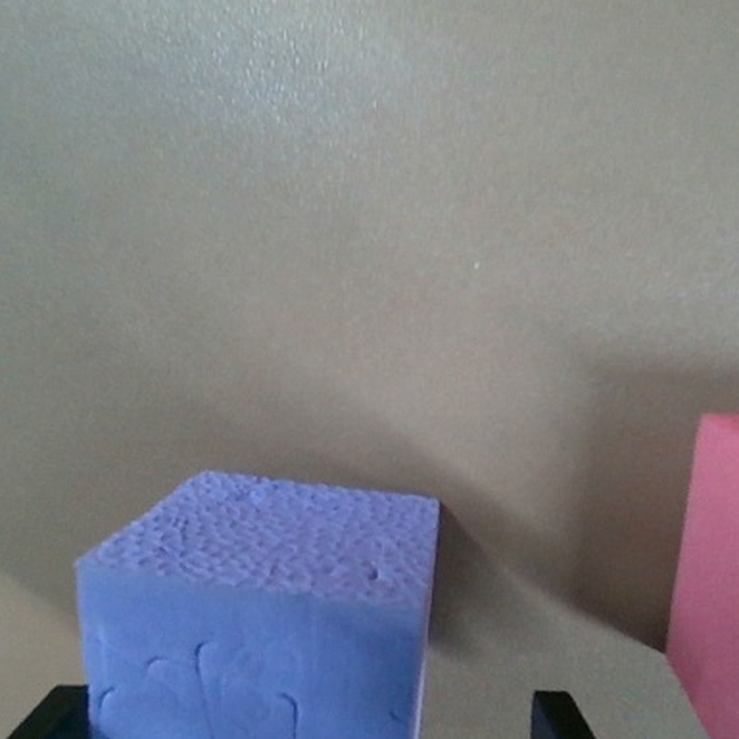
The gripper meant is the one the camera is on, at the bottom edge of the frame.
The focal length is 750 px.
jaw tip to the purple block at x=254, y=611 distance - 2 in
